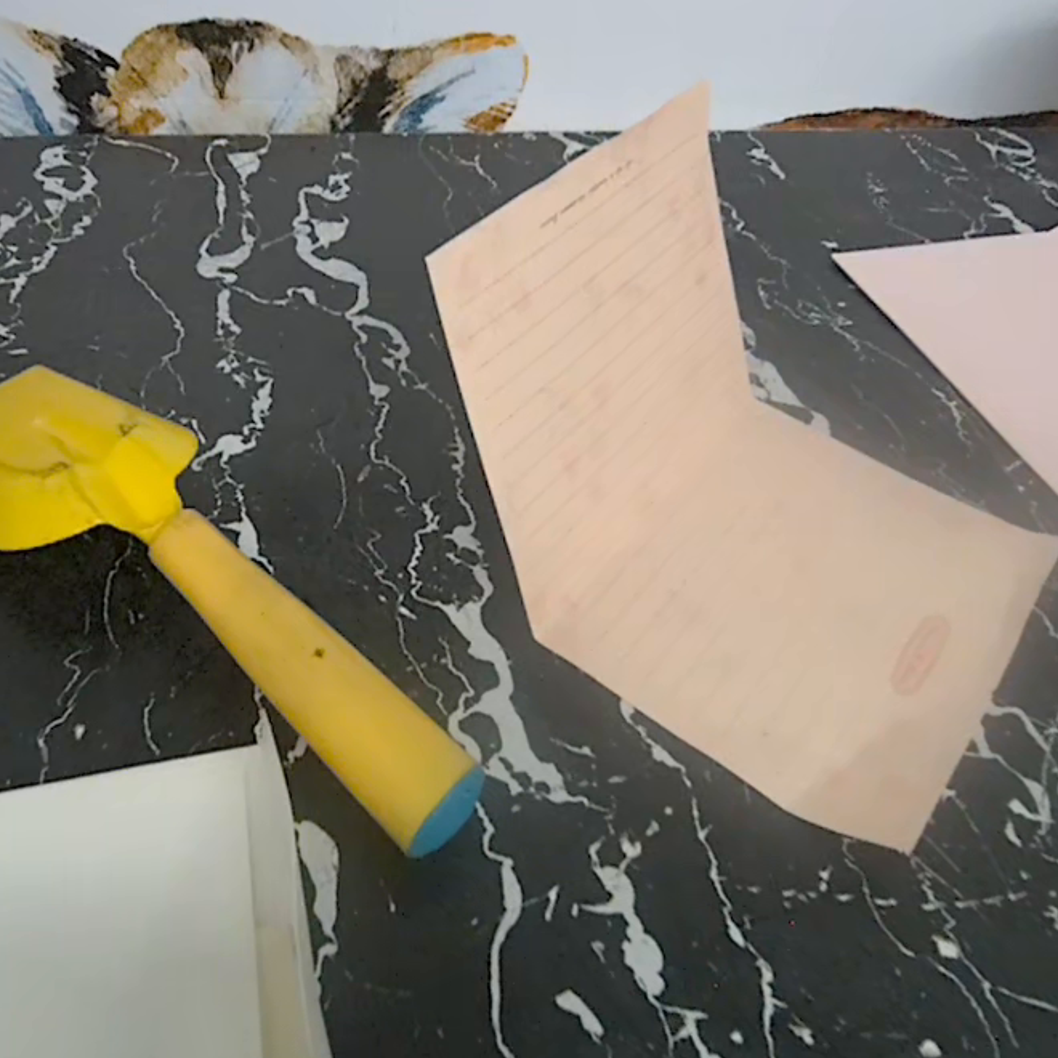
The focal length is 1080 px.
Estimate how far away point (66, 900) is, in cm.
23.7
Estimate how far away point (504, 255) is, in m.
0.271
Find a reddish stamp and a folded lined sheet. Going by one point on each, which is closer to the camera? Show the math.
Reddish stamp: pixel (919, 653), depth ≈ 30.1 cm
Folded lined sheet: pixel (702, 502), depth ≈ 33.8 cm
Depths: 30.1 < 33.8
Closer to the camera: reddish stamp
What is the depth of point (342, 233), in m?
0.430
